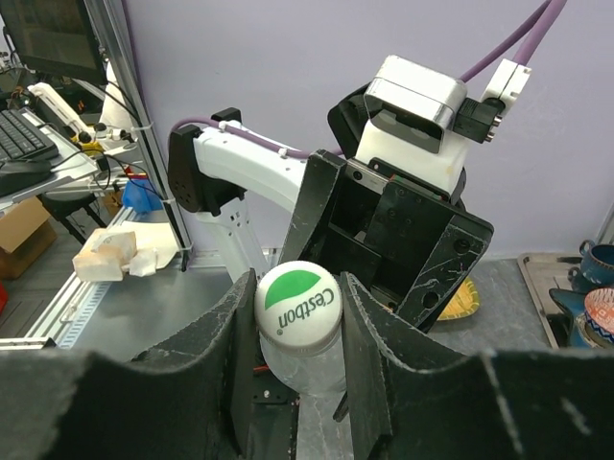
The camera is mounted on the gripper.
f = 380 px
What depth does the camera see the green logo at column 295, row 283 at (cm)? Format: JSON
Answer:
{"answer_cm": 13.4}
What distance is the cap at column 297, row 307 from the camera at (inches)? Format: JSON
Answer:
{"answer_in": 5.1}
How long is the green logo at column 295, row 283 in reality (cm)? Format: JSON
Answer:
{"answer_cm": 1.9}
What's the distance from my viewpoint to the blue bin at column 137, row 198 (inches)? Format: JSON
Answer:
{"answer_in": 43.9}
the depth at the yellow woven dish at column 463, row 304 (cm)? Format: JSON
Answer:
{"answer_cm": 73.8}
